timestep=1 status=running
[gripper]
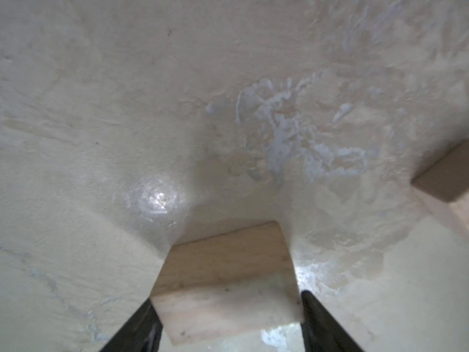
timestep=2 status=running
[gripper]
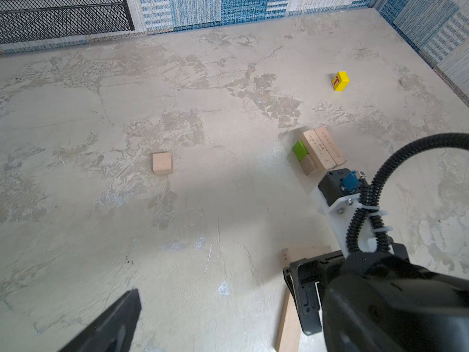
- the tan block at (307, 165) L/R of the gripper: Right
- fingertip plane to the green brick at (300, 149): 0.28 metres
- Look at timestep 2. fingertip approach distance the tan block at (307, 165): 0.26 metres
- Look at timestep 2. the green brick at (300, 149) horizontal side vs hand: Right
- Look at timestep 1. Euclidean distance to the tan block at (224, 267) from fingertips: 0.02 metres
